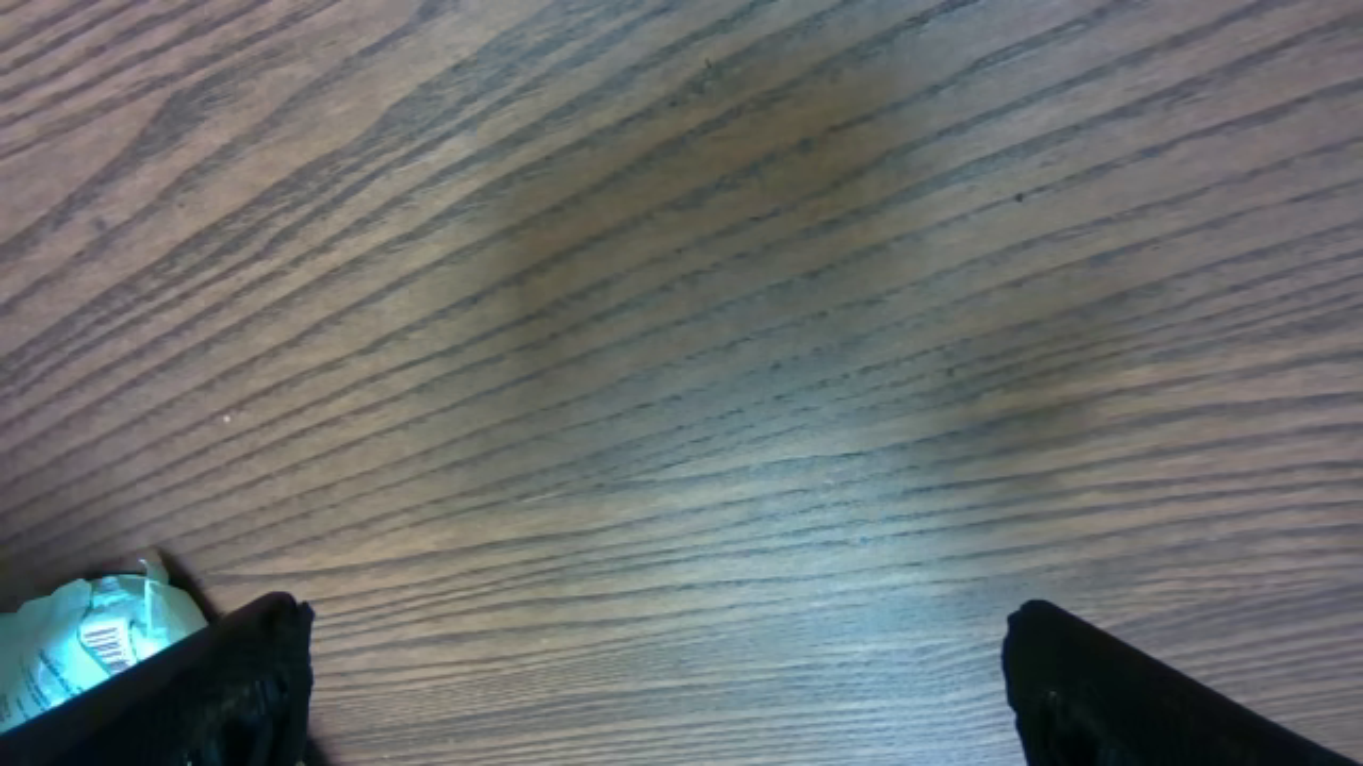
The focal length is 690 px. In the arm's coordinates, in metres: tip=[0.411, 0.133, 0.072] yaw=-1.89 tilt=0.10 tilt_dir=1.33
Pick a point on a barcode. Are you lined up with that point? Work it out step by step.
Barcode: at (101, 639)
Where the gripper would land: (708, 389)
Error right in the image: about -0.175 m
Error up in the image: about -0.083 m
Image right, in the arm's axes = (cos(yaw), sin(yaw)) = (cos(-1.89), sin(-1.89)) = (-0.314, -0.949)
Image up, in the arm's axes = (-sin(yaw), cos(yaw)) = (0.949, -0.314)
Move = error right * image right + error up * image up = -0.175 * (-0.314, -0.949) + (-0.083) * (0.949, -0.314) = (-0.024, 0.192) m
Target = tip + move = (0.411, 0.133) + (-0.024, 0.192) = (0.387, 0.325) m
Distance to move = sqrt((-0.024)^2 + 0.192^2) = 0.193 m
Lined up (within 0.02 m)? 0.193 >= 0.02, so no
